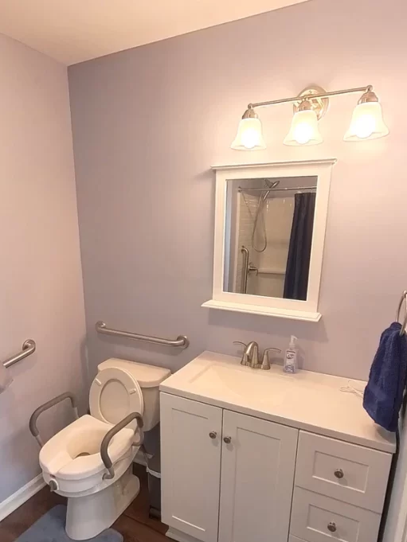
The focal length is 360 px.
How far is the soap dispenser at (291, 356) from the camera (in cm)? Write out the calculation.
Edge pixels: (292, 335), (290, 373)
Actual span ≈ 18.0 cm
Span in the image = √((292 - 290)² + (373 - 335)²) = 38 px
Depth = focal length · actual span / span in the image = 360 · 18.0 / 38 = 170.5 cm
